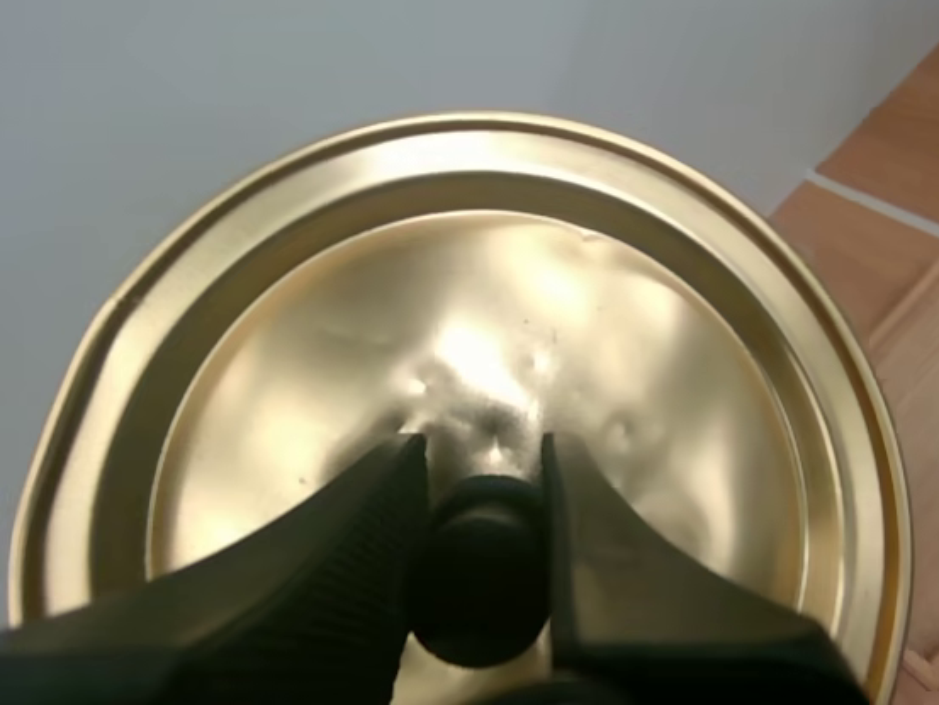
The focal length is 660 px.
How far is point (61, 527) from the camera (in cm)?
12.6
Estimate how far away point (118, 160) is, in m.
0.262
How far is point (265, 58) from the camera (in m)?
0.278
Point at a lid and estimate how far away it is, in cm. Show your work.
Position in the image: (477, 281)
Endpoints: (78, 351), (889, 425)
Size in pixels = √((889 - 78)² + (425 - 351)²) = 814 px
Physical size ≈ 16.2 cm
Distance from the camera = focal length · physical size / size in pixels = 660 · 16.2 / 814 = 13.1 cm
